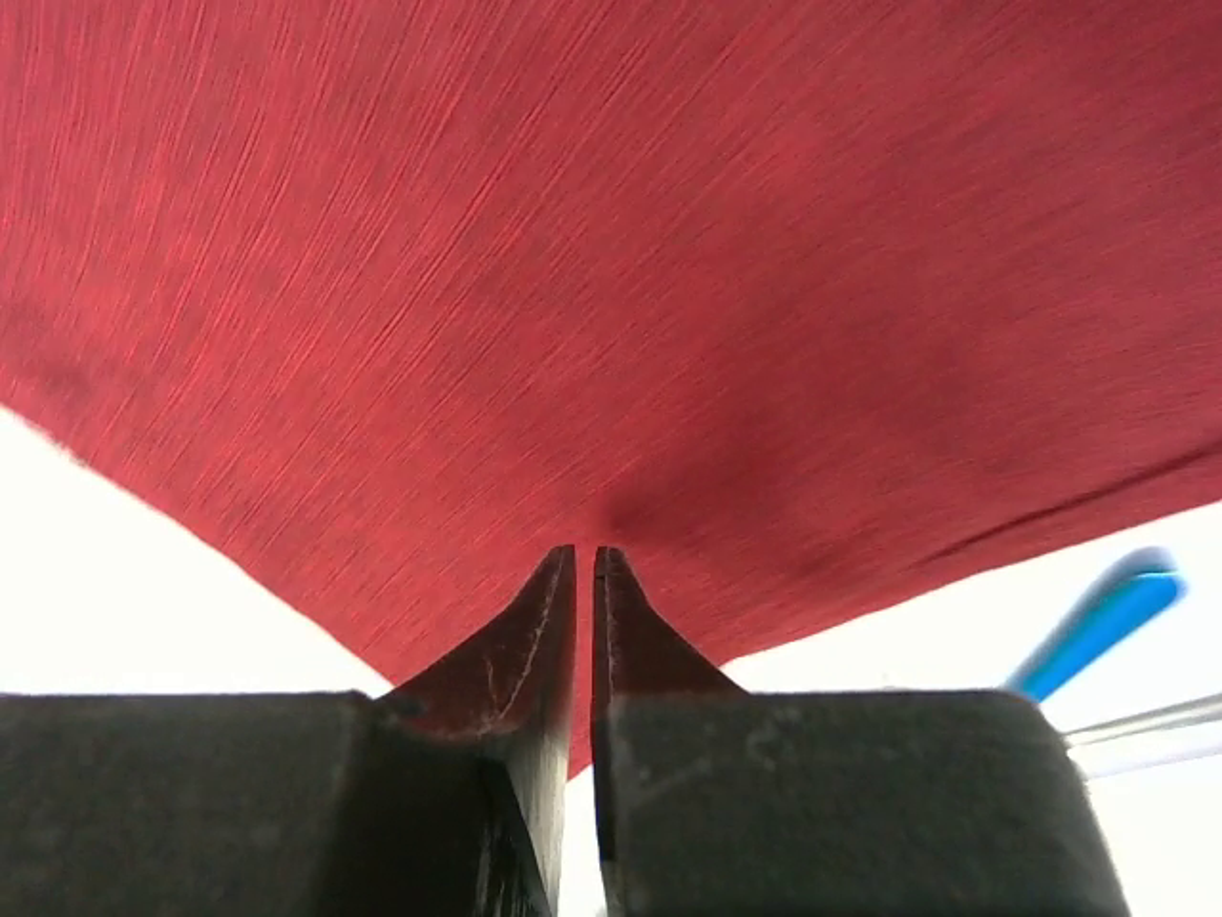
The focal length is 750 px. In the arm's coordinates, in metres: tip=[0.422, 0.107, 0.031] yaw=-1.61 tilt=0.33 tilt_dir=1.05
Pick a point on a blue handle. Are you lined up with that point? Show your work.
Blue handle: at (1098, 619)
Going straight down, the gripper lands at: (606, 513)
Gap right in the image ≈ 0.097 m
Gap up in the image ≈ -0.002 m
Image right, in the arm's axes = (cos(yaw), sin(yaw)) = (cos(-1.61), sin(-1.61)) = (-0.039, -0.999)
Image up, in the arm's axes = (-sin(yaw), cos(yaw)) = (0.999, -0.039)
Move = gap right × image right + gap up × image up = 0.097 × (-0.039, -0.999) + (-0.002) × (0.999, -0.039) = (-0.006, -0.097) m
Target = tip + move = (0.422, 0.107) + (-0.006, -0.097) = (0.416, 0.010) m
Length of the move = √((-0.006)² + (-0.097)²) = 0.097 m
Lined up (within 0.02 m)? 0.097 ≥ 0.02, so no
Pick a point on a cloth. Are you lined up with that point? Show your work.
Cloth: at (575, 251)
Going straight down, the gripper lands at: (606, 513)
Gap right in the image ≈ -0.003 m
Gap up in the image ≈ 0.060 m
Image right, in the arm's axes = (cos(yaw), sin(yaw)) = (cos(-1.61), sin(-1.61)) = (-0.039, -0.999)
Image up, in the arm's axes = (-sin(yaw), cos(yaw)) = (0.999, -0.039)
Move = gap right × image right + gap up × image up = -0.003 × (-0.039, -0.999) + 0.060 × (0.999, -0.039) = (0.060, 0.001) m
Target = tip + move = (0.422, 0.107) + (0.060, 0.001) = (0.482, 0.108) m
Length of the move = √(0.060² + 0.001²) = 0.060 m
Lined up (within 0.02 m)? 0.060 ≥ 0.02, so no
